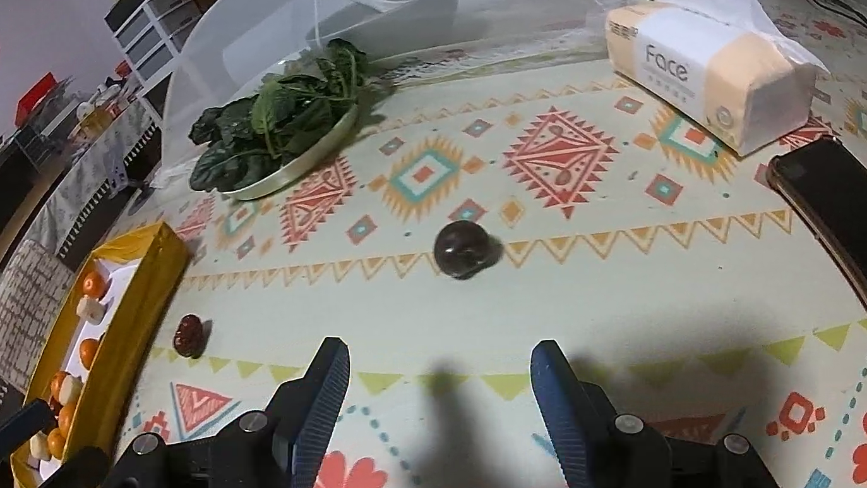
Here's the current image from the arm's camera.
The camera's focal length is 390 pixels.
Operator: Suppose I rotate this shot 90° clockwise to make it portrait. Will the tissue pack at (705, 50) sit lower or higher in the frame than the dark fruit at (463, 246)?
Robot: Lower
Operator: If I poke the tissue pack at (705, 50) on its left side, will it slide toward the centre of the photo?
Robot: No
Operator: Which of the tissue pack at (705, 50) or the dark fruit at (463, 246) has the larger y coordinate if y increases upward in the image?
Robot: The tissue pack
